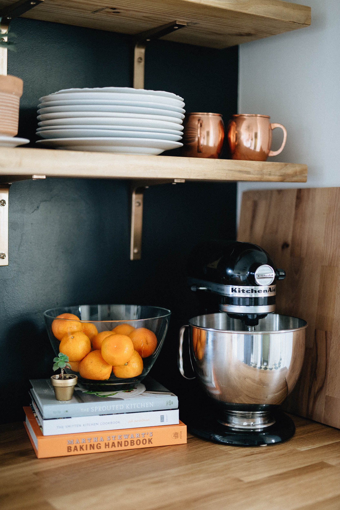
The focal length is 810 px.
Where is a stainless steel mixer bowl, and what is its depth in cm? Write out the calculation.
Pixel: (246, 357)
Endpoints: (180, 352), (302, 360)
Size in pixels = sqrt((302 - 180)**2 + (360 - 352)**2) = 122 px
Real size ~ 21.7 cm
Distance = focal length * real size / size in pixels = 810 * 21.7 / 122 = 144.1 cm
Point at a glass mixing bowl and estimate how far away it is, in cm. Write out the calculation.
Pixel: (108, 324)
Endpoints: (48, 331), (164, 337)
Size in pixels = sqrt((164 - 48)**2 + (337 - 331)**2) = 116 px
Real size ~ 21.7 cm
Distance = focal length * real size / size in pixels = 810 * 21.7 / 116 = 151.5 cm
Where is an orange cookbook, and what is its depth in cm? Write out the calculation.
Pixel: (101, 439)
Endpoints: (31, 440), (185, 437)
Size in pixels = sqrt((185 - 31)**2 + (440 - 437)**2) = 154 px
Real size ~ 26.7 cm
Distance = focal length * real size / size in pixels = 810 * 26.7 / 154 = 140.4 cm
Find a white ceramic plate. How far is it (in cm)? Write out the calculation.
Pixel: (112, 128)
Endpoints: (38, 128), (182, 133)
Size in pixels = sqrt((182 - 38)**2 + (133 - 128)**2) = 144 px
Real size ~ 24.2 cm
Distance = focal length * real size / size in pixels = 810 * 24.2 / 144 = 136.1 cm
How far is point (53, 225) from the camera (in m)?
1.571
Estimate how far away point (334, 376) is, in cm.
151.8
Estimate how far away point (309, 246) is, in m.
1.597
